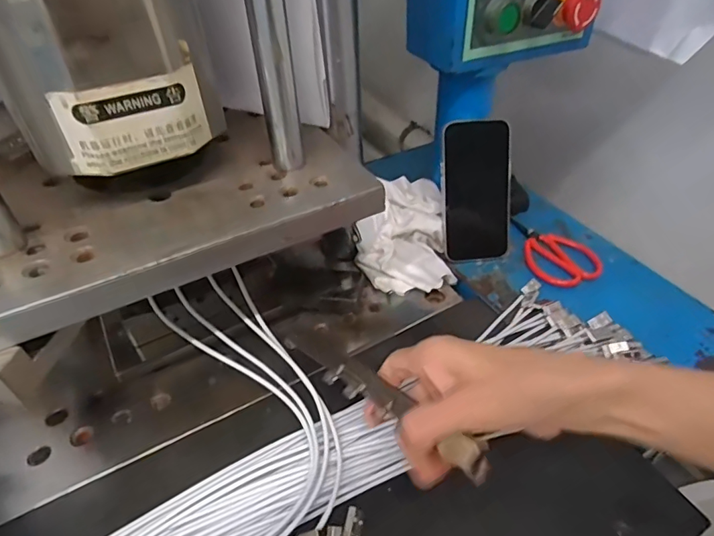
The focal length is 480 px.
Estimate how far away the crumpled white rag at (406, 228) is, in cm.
53.0
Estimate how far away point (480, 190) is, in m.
0.511
